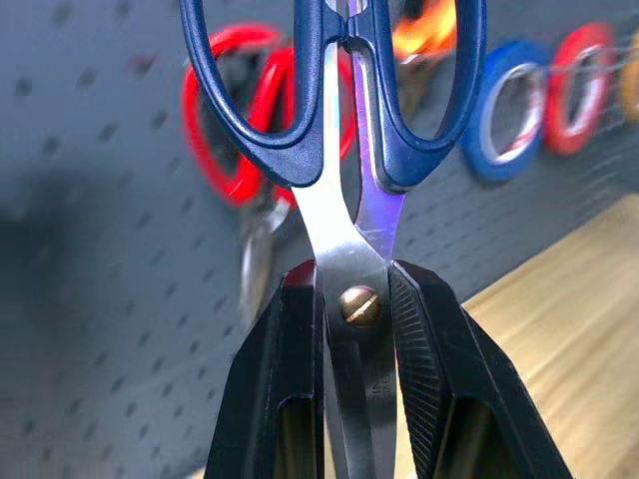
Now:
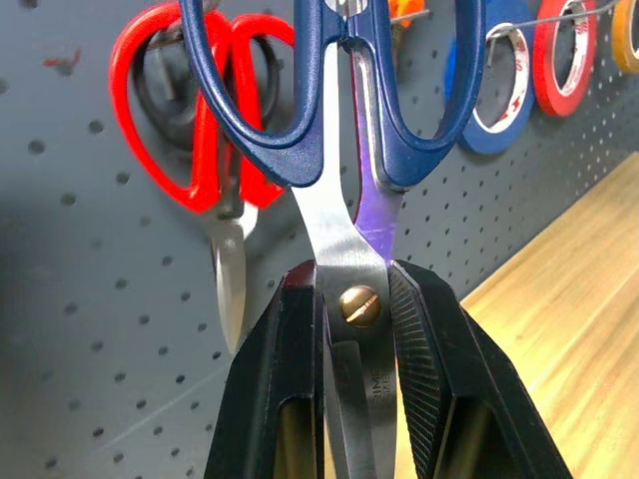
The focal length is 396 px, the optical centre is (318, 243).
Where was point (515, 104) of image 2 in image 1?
[526, 137]
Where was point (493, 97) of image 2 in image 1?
[506, 129]
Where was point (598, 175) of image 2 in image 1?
[594, 210]
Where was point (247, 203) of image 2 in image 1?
[281, 199]
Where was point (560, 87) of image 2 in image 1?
[569, 126]
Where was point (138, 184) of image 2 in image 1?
[186, 172]
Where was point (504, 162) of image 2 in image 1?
[510, 189]
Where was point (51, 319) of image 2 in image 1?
[97, 280]
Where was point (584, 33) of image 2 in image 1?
[595, 80]
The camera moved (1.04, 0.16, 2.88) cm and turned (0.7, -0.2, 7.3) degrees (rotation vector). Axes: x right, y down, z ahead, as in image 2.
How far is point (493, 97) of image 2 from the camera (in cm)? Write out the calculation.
Match in image 1: (506, 129)
Lens distortion: small
Corrected for the turn = (506, 129) rotated by (-0.7, 0.2, -7.3) degrees = (491, 111)
Disparity in y = 111 - 97 = 14 px
Pixels from centre = 111 - 243 = -132 px
Depth = (focal length · move down - pixels from centre · move ahead) / disparity = (396 · 0.16 - (-132) · 2.88) / 14 = (63.36 - (-380.16)) / 14 = 443.52 / 14 = 31.7 cm
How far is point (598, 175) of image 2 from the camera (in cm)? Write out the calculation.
Match in image 1: (594, 210)
Lens distortion: small
Corrected for the turn = (594, 210) rotated by (-0.7, 0.2, -7.3) degrees = (590, 180)
Disparity in x = 590 - 598 = -8 px, too small to triangulate
Depth ≈ 49.2 cm
